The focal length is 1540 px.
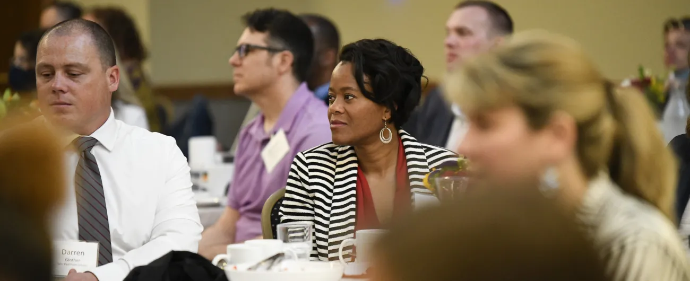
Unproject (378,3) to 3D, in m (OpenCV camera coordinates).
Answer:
(0.35, -1.41, 15.83)

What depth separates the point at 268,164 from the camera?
275 inches

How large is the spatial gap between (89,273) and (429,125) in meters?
5.41

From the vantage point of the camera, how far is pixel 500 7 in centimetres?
929

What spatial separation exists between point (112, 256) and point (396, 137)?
1261mm

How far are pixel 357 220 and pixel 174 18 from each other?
12.0 meters

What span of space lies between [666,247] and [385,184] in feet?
8.56

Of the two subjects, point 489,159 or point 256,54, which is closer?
point 489,159

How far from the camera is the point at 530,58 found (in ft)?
8.55

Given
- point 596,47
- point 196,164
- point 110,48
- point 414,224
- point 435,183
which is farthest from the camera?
point 596,47

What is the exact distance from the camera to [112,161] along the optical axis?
15.2ft

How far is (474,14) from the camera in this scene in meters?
9.00

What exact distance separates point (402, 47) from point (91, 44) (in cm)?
115

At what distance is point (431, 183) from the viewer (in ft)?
14.4

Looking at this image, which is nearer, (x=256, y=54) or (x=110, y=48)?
(x=110, y=48)

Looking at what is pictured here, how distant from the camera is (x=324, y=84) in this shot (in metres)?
9.16

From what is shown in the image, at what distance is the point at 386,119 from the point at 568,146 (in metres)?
2.56

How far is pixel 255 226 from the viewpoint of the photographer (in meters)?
7.02

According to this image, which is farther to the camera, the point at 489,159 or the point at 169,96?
the point at 169,96

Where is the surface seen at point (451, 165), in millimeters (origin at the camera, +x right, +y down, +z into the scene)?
(349, 81, 5043)

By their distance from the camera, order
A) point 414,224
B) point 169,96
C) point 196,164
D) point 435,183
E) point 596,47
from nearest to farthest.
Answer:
1. point 414,224
2. point 435,183
3. point 196,164
4. point 596,47
5. point 169,96

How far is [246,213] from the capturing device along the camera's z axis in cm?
718

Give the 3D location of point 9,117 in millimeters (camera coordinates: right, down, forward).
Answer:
(-485, -33, 2229)
